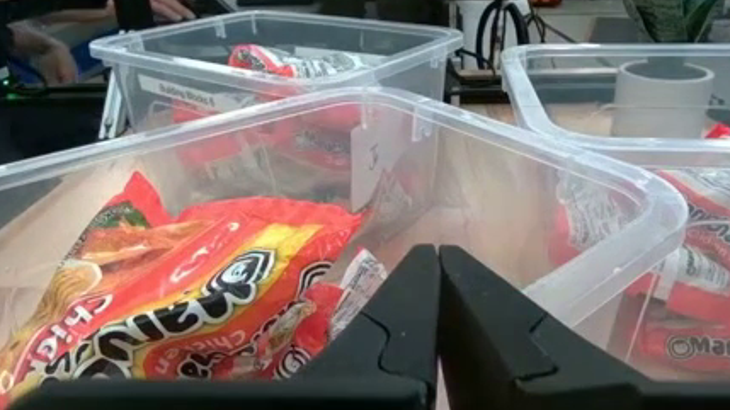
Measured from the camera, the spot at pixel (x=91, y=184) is 230 mm away.
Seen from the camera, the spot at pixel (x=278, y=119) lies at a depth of 269 mm.
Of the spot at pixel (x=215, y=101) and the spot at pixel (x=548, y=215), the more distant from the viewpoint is the spot at pixel (x=215, y=101).
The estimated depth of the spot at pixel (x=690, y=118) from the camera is 366 mm.
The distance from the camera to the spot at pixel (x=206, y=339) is 153 mm.
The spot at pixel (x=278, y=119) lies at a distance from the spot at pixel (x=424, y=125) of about 70 mm.
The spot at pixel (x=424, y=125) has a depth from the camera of 260 mm.
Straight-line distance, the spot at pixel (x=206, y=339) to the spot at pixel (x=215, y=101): 243 mm.
